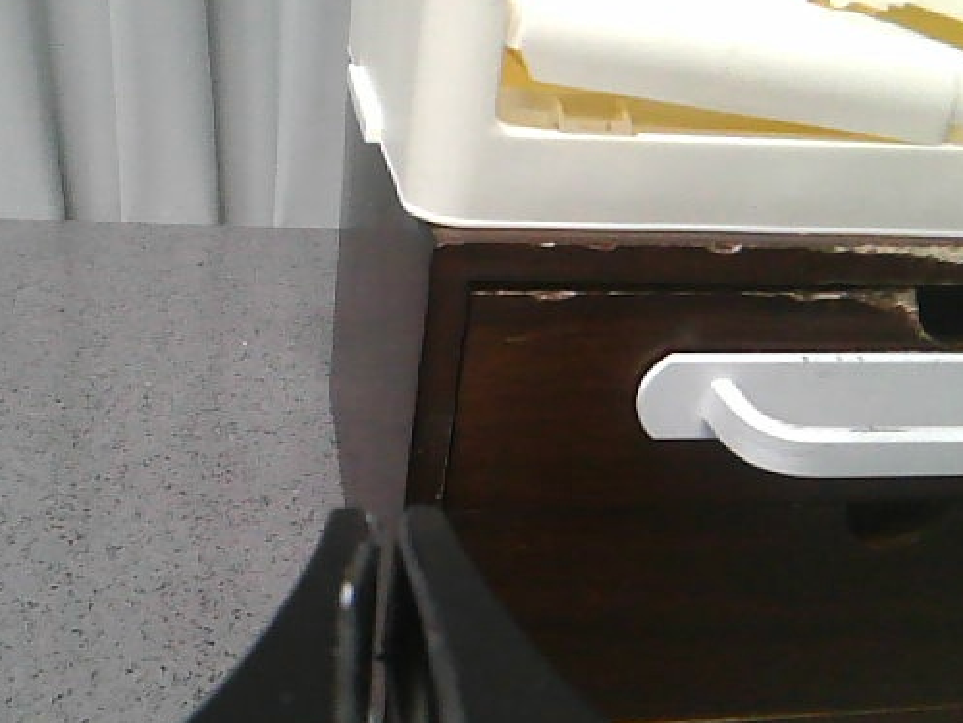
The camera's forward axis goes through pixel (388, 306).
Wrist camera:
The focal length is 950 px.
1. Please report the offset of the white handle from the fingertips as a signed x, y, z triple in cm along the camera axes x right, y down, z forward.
(13.2, 0.0, 17.6)
